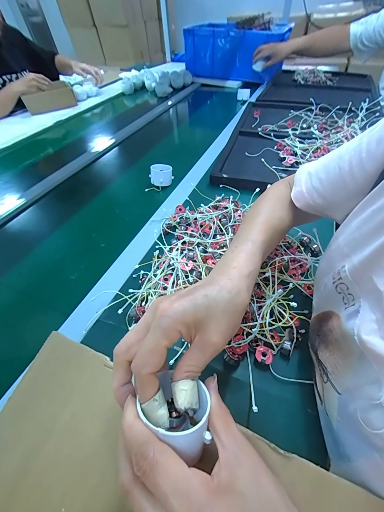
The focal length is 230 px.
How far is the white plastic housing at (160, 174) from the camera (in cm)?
54.6
